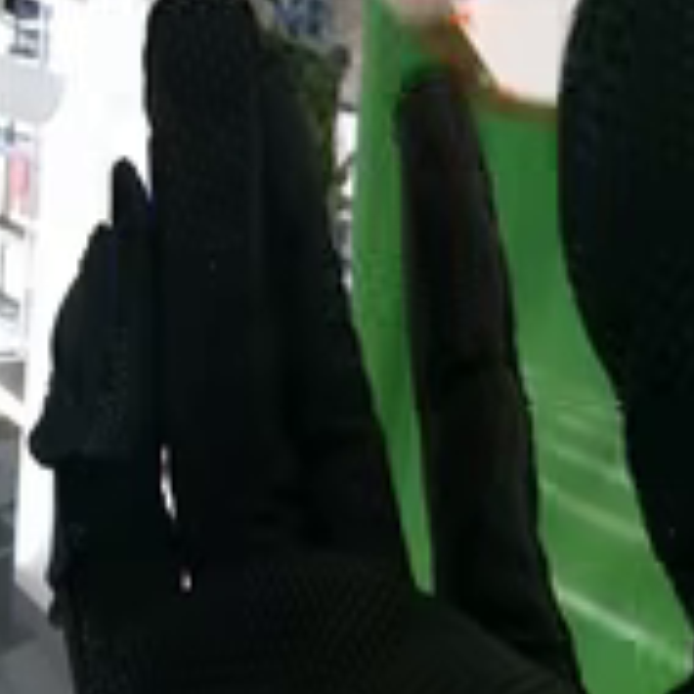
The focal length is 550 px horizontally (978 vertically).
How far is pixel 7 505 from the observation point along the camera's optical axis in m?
3.836

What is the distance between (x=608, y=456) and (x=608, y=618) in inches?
7.28

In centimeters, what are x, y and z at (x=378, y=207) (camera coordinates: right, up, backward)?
(7.4, 18.7, -131.6)

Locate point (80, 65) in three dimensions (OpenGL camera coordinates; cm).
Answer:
(-134.4, 79.8, -270.6)

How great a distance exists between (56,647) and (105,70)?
1.884 meters

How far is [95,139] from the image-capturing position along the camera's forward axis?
270.4 cm

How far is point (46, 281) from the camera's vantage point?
2.881 m

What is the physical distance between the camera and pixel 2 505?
12.569ft

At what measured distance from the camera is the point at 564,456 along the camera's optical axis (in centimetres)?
116.7

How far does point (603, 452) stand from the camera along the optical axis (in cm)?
113.4

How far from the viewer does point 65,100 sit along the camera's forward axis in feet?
9.064

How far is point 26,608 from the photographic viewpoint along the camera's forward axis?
129.66 inches

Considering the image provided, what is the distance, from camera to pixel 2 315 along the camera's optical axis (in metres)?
4.193

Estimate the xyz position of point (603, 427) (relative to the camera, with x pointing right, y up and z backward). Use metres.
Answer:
(0.516, -0.091, -1.132)
